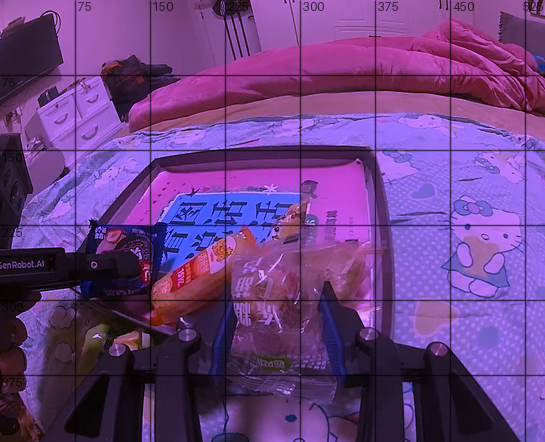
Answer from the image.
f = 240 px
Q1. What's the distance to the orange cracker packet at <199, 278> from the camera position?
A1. ~5.6 inches

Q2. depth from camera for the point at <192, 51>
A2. ~97.7 inches

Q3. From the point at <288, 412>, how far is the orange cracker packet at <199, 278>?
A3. ~4.0 inches

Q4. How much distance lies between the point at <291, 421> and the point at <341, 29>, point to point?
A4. ~107.6 inches

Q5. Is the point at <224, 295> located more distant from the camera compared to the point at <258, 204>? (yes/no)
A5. No

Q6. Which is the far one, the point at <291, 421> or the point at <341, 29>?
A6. The point at <341, 29>

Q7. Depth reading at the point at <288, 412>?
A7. ~4.4 inches

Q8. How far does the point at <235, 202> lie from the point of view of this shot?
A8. ~10.1 inches

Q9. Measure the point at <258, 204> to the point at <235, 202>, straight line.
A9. ~1.1 inches

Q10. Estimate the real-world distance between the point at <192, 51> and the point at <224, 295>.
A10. ~136.0 inches

